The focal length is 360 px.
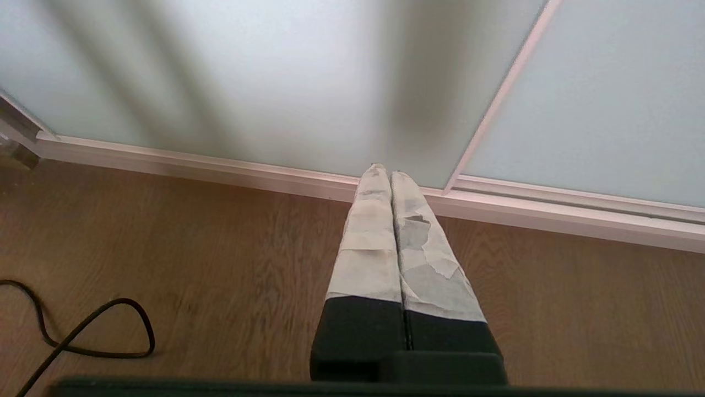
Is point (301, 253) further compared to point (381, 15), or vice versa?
point (301, 253)

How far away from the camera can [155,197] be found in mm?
717

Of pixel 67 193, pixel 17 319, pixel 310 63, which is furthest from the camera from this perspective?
pixel 67 193

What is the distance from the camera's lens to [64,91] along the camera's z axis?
1.849ft

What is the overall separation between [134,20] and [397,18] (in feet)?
1.029

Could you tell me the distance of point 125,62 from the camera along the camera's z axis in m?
0.483

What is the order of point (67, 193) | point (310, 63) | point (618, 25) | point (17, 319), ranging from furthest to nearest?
1. point (67, 193)
2. point (17, 319)
3. point (310, 63)
4. point (618, 25)

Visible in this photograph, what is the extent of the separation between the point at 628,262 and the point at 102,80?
1012 mm

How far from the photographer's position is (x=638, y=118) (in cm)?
45.6

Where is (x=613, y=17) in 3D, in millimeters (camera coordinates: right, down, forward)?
(251, -177, 343)

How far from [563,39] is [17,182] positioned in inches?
38.72

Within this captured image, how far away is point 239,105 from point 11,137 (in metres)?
0.514

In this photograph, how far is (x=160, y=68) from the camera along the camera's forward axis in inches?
19.06

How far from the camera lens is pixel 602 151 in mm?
517

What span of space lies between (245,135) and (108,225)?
0.347 meters

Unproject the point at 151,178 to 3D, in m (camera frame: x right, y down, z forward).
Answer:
(-0.424, -0.043, 0.734)

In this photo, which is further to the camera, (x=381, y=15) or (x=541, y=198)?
(x=541, y=198)

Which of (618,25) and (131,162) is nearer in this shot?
(618,25)

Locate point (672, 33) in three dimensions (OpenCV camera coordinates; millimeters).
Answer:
(316, -165, 351)

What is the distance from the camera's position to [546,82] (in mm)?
421

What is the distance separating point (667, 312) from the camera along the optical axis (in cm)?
68.4

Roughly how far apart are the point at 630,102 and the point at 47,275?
0.959 meters

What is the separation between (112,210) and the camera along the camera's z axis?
0.701 meters
